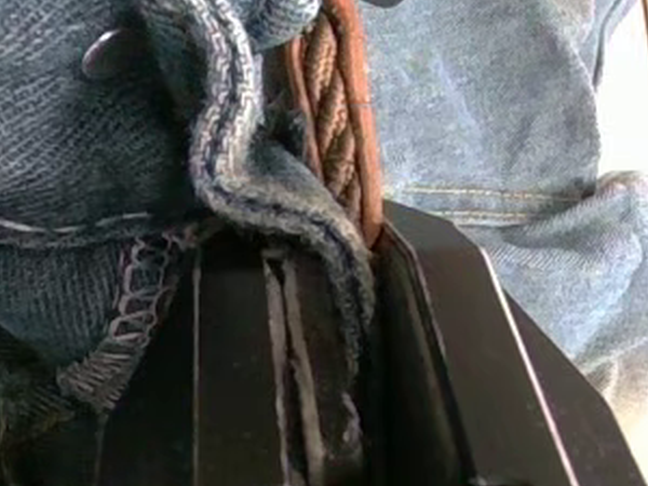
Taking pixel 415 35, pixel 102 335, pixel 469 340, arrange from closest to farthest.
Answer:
1. pixel 469 340
2. pixel 102 335
3. pixel 415 35

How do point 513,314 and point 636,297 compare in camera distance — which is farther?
point 636,297

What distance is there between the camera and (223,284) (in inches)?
2.96

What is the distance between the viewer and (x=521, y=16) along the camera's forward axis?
0.240 m

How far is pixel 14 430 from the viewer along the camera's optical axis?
0.322ft

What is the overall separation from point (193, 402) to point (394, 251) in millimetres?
25

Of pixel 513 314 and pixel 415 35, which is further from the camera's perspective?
pixel 415 35

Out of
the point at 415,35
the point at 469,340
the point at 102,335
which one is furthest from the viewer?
the point at 415,35

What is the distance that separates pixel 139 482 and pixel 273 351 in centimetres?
1.5

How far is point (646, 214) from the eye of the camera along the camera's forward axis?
0.265 m

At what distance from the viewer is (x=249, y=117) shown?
0.075 meters

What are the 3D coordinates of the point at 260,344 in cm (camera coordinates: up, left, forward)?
(-0.8, 0.5, 6.8)

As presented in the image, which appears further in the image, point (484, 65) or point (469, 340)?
point (484, 65)

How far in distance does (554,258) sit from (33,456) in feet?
0.532

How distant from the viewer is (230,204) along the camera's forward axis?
0.250 ft

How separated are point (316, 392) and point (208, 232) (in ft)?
0.074

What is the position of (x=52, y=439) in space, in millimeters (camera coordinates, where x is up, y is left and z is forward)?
(-24, 33, 101)

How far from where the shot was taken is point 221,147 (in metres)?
0.074

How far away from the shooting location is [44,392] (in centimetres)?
10.1

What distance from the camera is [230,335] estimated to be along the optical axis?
6.9cm

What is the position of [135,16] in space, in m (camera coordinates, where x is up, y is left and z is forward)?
(0.020, 0.016, 0.073)
